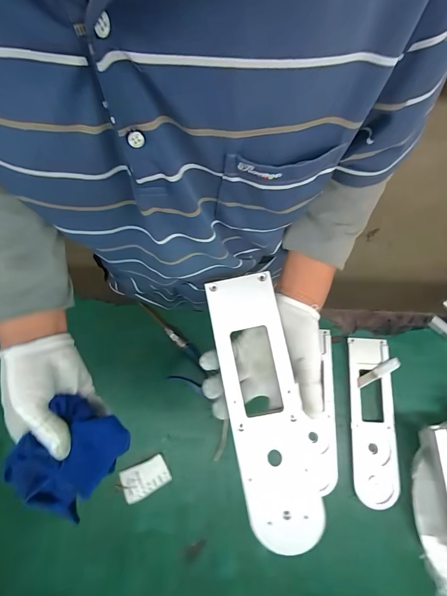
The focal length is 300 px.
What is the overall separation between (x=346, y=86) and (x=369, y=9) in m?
0.041

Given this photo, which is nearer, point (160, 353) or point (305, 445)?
point (305, 445)

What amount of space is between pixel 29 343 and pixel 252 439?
264 millimetres

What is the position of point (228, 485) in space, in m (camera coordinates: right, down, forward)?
(0.009, 0.343, 0.546)

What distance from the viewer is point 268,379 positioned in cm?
36.7

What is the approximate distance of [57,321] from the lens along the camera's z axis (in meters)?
0.349

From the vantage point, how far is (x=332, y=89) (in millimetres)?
203

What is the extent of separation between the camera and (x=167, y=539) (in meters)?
0.518

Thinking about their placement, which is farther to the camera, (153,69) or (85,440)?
(85,440)

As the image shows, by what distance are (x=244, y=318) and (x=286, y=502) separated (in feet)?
0.678

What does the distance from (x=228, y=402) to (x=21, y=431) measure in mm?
218

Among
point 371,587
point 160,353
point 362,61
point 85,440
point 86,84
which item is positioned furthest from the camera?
point 160,353

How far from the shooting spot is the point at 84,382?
0.352m

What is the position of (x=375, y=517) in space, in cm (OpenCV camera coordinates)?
(26.5, 38.4, 52.2)

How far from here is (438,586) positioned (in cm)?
48.5

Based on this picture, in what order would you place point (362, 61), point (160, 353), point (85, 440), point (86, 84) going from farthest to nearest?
1. point (160, 353)
2. point (85, 440)
3. point (362, 61)
4. point (86, 84)

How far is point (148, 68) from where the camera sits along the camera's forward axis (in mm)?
163

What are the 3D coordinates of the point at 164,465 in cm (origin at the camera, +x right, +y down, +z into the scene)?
(-10.8, 30.9, 54.8)

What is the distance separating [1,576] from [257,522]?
0.554 metres

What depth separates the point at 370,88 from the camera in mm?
206

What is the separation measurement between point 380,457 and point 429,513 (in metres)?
0.109

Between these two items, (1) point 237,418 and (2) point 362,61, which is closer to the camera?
(2) point 362,61

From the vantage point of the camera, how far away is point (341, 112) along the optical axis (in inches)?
8.49
